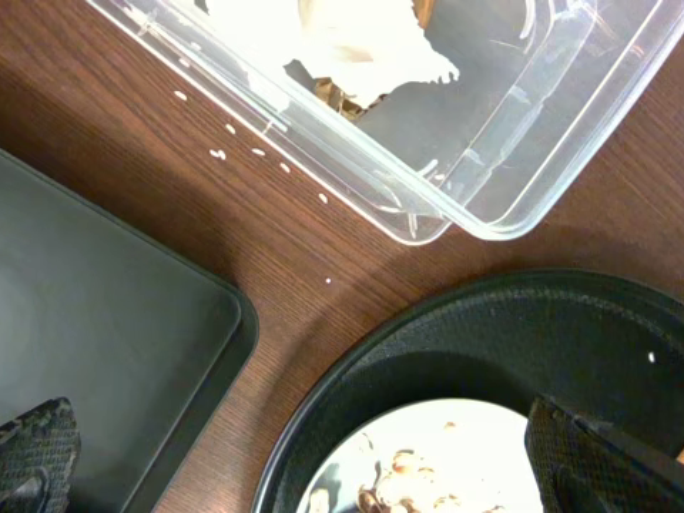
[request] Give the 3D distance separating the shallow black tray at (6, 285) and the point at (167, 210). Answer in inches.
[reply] ~3.8in
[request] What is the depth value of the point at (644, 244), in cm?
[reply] ~32.0cm
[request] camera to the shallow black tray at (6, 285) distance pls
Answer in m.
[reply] ~0.241m
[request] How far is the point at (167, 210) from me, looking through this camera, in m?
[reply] ~0.260m
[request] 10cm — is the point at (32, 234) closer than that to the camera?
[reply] No
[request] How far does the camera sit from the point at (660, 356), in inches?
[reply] ~12.7in
